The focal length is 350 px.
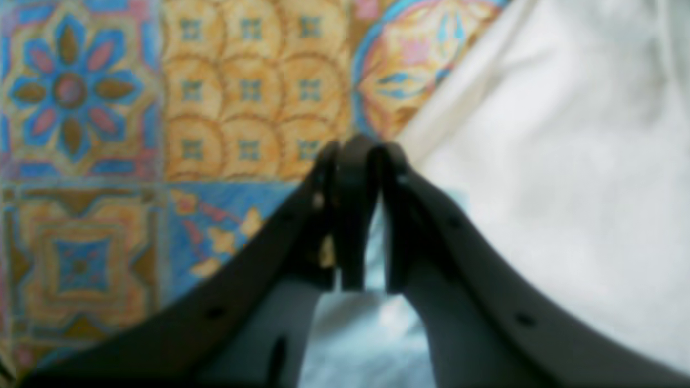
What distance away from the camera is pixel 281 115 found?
0.17m

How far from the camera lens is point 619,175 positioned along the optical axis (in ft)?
0.49

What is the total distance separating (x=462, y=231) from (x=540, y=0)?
12.2 centimetres

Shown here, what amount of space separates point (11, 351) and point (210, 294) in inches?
8.73

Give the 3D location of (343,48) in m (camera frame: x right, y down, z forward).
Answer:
(0.000, -0.065, 0.156)

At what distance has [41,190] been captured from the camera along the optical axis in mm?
188

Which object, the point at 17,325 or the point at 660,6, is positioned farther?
the point at 17,325

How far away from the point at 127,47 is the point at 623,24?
22.3cm

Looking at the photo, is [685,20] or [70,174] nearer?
[685,20]

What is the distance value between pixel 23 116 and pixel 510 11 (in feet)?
0.77

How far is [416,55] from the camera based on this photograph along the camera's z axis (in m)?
0.15

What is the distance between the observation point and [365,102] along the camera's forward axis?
158mm

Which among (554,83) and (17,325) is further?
(17,325)

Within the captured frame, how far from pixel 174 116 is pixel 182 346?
0.15 m

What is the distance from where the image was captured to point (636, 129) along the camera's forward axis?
147 millimetres

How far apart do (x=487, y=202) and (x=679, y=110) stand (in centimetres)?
9.2

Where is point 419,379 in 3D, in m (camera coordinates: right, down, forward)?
(0.037, 0.091, 0.172)

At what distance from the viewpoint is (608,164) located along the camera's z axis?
14.9 centimetres

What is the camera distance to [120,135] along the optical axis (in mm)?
178

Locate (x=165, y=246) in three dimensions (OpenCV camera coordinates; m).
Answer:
(-0.089, 0.026, 0.183)

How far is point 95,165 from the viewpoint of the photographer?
0.597ft
